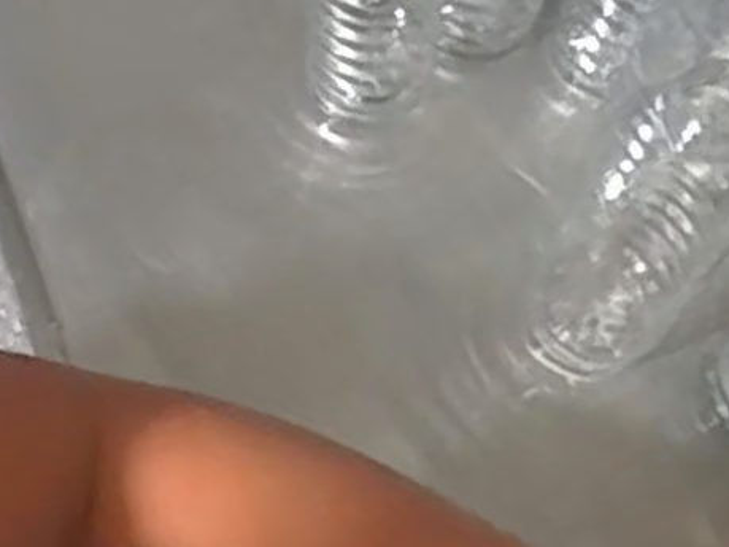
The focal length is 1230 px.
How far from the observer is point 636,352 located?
1.868 ft

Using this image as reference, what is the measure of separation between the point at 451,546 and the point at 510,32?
0.36 metres

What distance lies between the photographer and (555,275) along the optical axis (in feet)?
1.90

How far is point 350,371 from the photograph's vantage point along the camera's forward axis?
0.58 meters

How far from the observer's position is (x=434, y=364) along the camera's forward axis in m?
0.58

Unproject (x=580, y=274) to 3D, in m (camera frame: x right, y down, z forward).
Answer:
(0.097, -0.001, 0.575)

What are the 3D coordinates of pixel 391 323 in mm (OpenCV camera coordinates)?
(12, 23, 581)

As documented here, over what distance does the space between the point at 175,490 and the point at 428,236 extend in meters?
0.30

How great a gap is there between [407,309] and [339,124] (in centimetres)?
10.0

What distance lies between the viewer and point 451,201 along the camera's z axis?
0.60 m

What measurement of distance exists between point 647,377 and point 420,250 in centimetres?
11.6

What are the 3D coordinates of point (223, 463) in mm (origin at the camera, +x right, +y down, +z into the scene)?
(-36, 48, 317)

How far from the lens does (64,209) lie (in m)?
0.58

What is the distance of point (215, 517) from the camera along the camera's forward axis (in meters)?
0.31

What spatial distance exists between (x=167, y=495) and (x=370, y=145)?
32.4 centimetres

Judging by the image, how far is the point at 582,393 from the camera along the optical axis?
571 mm

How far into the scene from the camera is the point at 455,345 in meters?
0.58
